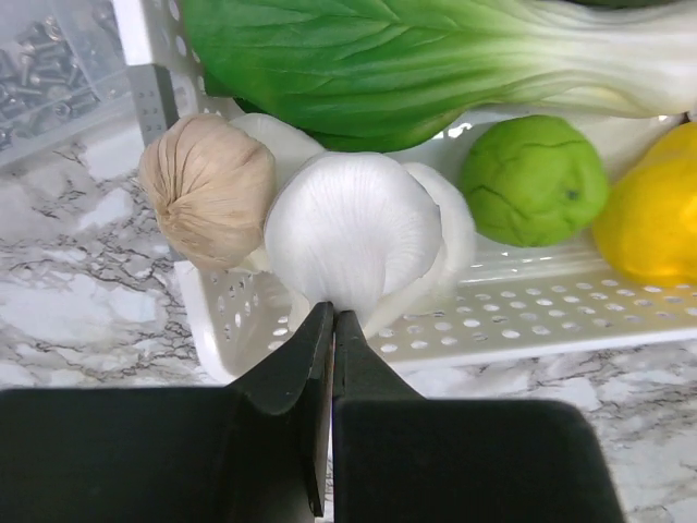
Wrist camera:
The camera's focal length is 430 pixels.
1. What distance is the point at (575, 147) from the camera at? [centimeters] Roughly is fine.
Depth: 19 centimeters.
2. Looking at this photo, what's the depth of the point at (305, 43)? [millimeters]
180 millimeters.
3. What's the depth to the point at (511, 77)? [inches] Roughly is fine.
Maybe 7 inches.
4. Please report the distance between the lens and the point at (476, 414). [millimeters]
That's 32 millimeters.
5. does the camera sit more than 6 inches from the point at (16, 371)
yes
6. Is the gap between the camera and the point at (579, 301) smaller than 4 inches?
no
